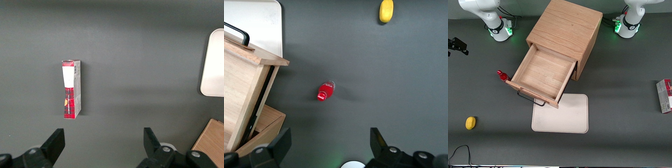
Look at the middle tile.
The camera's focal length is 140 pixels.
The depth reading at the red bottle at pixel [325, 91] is 19.2 inches.
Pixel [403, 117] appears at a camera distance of 24.8 inches.
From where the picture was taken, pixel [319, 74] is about 24.2 inches away.
